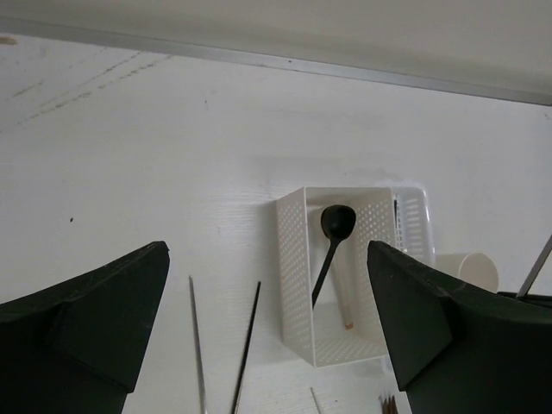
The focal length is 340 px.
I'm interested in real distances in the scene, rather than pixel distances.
How far is the point at 371,110 from the point at 161,53? Say it as you would aloud. -> three hundred twenty-seven millimetres
How far is the point at 98,363 from the point at 515,208? Say it as you would aloud. -> seven hundred twenty-six millimetres
How far is the point at 143,319 from the point at 404,313? Say it as you would aloud. -> ninety-two millimetres
